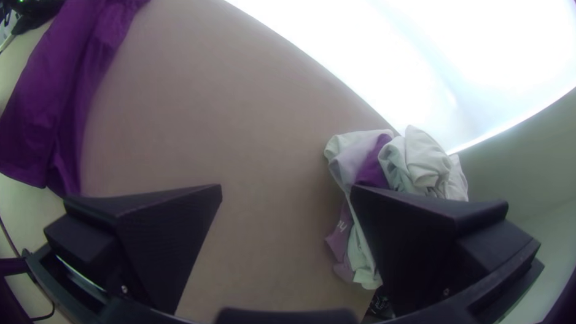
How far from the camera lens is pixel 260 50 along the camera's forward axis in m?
0.40

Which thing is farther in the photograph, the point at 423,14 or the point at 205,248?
the point at 423,14

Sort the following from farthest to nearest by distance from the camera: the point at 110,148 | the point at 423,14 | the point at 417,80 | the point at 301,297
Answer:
the point at 417,80
the point at 423,14
the point at 301,297
the point at 110,148

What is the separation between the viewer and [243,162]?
329 mm

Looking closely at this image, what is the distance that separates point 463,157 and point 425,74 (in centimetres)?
40.0

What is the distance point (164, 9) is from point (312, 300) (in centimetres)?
67.0

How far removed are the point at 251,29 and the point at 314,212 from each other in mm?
415

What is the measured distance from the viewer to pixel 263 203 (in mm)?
326

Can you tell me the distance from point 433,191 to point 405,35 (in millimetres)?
471

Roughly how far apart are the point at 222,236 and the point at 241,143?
0.15 m

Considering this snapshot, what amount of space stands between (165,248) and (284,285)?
0.977ft

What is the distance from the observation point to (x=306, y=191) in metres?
0.36

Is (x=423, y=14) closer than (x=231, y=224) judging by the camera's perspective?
No

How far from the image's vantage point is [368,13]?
0.47 meters

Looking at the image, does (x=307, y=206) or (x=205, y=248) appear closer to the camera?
(x=205, y=248)

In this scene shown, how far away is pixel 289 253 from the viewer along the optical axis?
0.32 m

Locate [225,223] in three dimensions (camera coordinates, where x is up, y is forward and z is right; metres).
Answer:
(-0.093, 0.293, -0.091)

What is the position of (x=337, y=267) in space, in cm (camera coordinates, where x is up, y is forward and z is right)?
(-19.0, 33.6, 8.6)

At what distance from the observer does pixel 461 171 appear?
342mm

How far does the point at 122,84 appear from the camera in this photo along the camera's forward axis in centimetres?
26.2

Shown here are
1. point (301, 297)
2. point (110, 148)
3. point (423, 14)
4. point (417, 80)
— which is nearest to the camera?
point (110, 148)

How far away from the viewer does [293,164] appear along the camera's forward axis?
365 mm

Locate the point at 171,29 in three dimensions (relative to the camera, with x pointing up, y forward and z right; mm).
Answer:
(267, 323, -246)
